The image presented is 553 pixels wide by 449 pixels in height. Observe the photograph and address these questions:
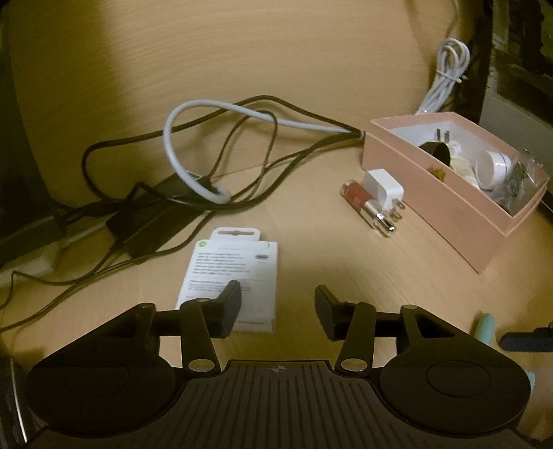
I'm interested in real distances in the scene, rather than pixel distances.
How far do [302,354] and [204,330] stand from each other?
105 mm

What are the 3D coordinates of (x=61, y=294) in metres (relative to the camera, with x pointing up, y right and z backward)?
(-0.069, -0.224, -0.196)

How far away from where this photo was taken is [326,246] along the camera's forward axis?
0.740ft

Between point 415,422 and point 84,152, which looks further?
point 84,152

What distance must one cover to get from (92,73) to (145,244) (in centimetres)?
19.3

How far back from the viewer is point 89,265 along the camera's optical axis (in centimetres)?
22.4

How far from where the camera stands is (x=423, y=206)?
229 mm

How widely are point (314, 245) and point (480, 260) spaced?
0.508 ft

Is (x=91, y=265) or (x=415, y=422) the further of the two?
(x=91, y=265)

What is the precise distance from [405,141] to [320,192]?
108 millimetres

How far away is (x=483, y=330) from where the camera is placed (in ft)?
0.461

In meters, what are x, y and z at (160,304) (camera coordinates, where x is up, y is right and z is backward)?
(-0.063, -0.094, -0.193)

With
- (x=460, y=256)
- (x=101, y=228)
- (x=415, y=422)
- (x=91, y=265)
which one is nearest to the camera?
(x=415, y=422)

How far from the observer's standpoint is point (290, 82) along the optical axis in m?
0.271

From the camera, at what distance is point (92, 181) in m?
0.258

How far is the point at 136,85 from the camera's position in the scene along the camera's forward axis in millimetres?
214

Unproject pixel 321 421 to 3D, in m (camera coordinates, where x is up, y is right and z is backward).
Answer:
(-0.041, 0.009, -0.044)

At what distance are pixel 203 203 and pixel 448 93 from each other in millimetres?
383

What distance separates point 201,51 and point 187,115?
72 mm

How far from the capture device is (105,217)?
26.9 centimetres

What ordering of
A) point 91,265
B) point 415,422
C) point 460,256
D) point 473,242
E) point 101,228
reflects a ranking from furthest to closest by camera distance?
point 101,228
point 91,265
point 460,256
point 473,242
point 415,422

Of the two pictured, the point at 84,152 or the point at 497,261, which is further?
the point at 84,152

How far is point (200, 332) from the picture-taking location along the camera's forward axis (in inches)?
2.99
